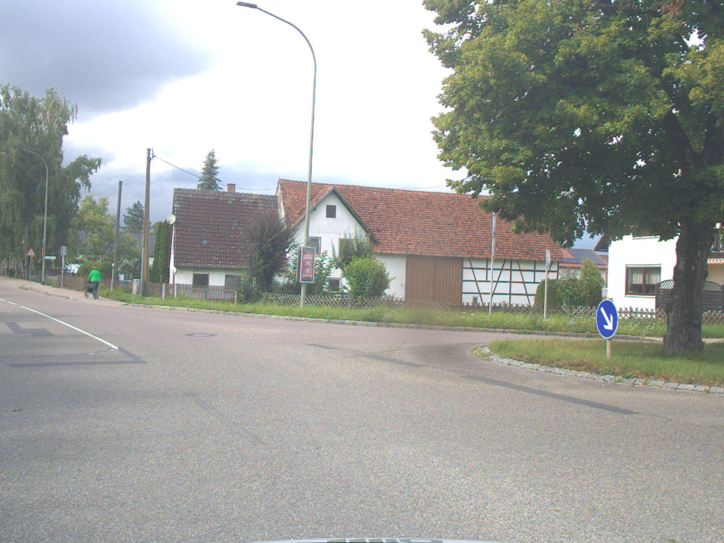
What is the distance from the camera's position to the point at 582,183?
46.7 feet

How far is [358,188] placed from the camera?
5456cm

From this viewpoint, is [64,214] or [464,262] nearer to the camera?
[464,262]

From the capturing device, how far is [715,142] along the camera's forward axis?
13168 mm

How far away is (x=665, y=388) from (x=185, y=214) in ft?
140

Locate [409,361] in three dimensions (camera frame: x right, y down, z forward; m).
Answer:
(0.84, 1.53, 13.01)

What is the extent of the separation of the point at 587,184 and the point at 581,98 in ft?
10.8

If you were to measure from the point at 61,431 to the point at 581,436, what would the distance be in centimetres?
489

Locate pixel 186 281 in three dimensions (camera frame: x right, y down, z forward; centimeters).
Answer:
(-1134, 60, 4686)

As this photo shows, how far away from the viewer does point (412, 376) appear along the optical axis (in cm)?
1097

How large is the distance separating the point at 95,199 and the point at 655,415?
70.3 metres

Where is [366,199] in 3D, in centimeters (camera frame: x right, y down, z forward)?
(30, -508, 5392)

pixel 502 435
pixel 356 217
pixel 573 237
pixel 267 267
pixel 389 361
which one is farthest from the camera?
pixel 356 217

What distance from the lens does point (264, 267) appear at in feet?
111

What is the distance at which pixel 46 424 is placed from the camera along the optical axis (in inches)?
275

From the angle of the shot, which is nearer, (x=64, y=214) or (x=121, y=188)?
(x=121, y=188)

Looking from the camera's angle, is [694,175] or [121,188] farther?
[121,188]

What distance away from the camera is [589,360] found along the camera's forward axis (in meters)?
11.8

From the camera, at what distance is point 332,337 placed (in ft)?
57.6

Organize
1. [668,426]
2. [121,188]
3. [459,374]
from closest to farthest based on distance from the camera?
[668,426] < [459,374] < [121,188]

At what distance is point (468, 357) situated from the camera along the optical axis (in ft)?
44.3

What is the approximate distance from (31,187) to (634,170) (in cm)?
7212

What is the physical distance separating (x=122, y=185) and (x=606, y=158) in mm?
34491
